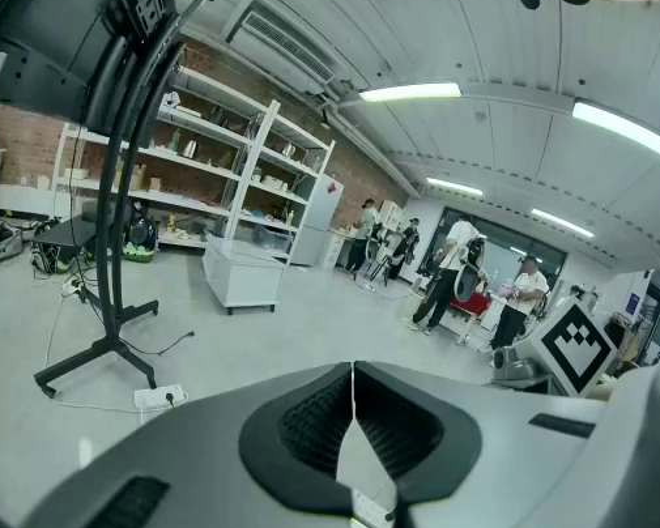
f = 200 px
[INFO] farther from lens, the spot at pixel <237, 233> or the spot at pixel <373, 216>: spot at pixel <373, 216>
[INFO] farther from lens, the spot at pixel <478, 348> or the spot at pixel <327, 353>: spot at pixel <478, 348>
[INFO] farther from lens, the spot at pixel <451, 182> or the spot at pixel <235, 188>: spot at pixel <451, 182>
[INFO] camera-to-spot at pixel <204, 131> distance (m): 1.98
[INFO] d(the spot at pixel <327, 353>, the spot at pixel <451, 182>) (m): 4.15
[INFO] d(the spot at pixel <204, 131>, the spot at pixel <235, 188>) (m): 0.90
